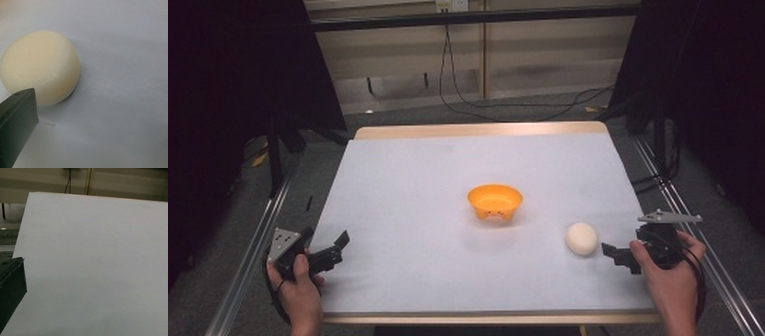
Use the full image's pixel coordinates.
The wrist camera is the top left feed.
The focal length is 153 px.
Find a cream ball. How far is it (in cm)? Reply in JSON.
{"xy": [39, 66], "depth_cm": 12.0}
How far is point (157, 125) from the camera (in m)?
0.128
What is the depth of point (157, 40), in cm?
16.3
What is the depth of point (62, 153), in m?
0.126
